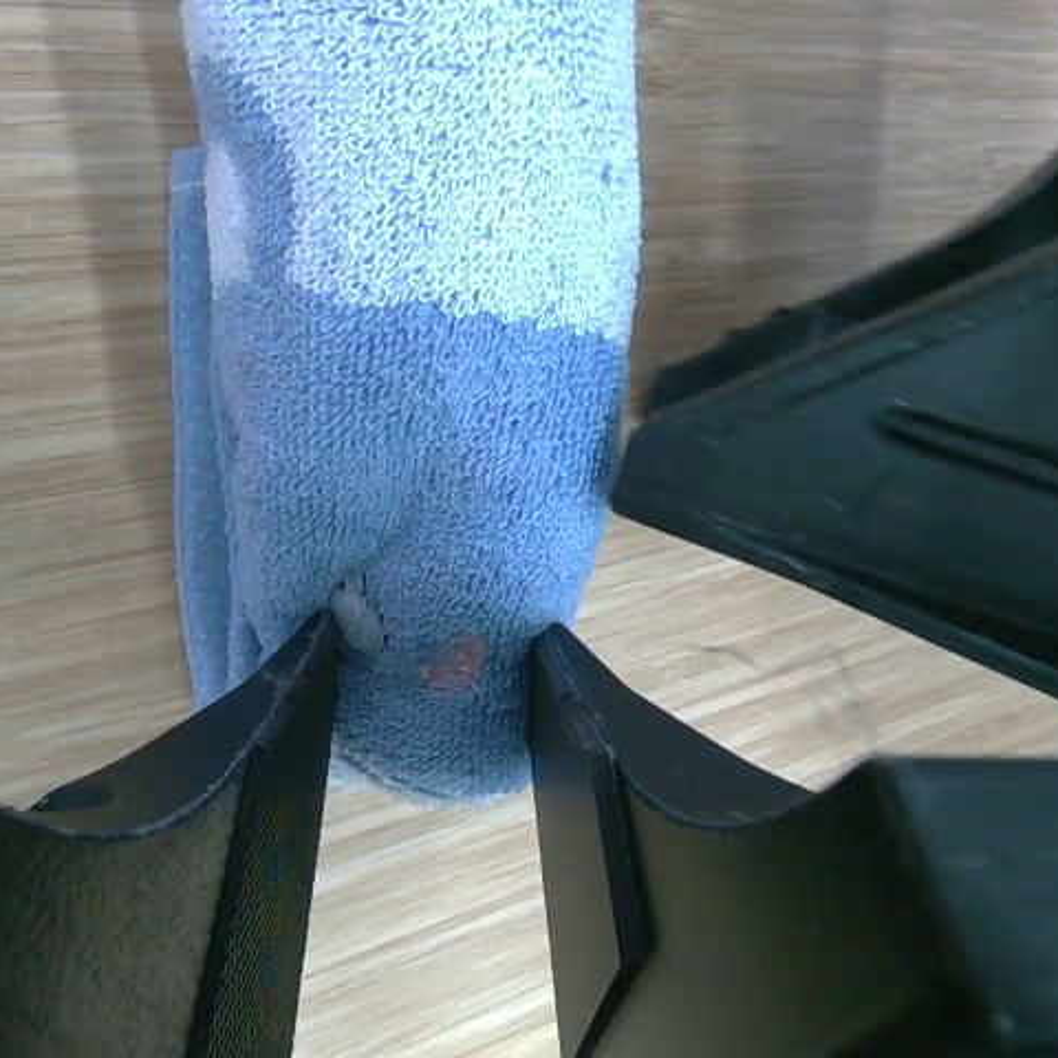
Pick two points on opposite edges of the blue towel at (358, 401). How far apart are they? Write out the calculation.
Physical size: about 7.4 cm
Edges: (175, 401), (622, 401)
Size in pixels = 622 - 175 = 447 px
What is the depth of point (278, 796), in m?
0.092
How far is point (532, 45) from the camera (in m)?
0.112
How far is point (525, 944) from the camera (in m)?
0.203
